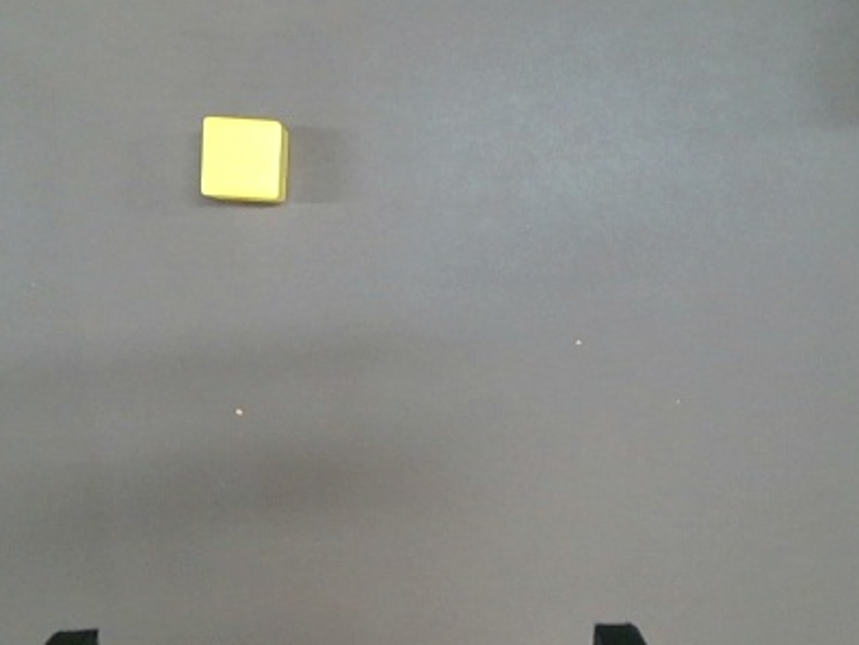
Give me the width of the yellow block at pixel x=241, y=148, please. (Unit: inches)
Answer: 2.1
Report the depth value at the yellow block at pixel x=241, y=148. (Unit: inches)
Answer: 20.9
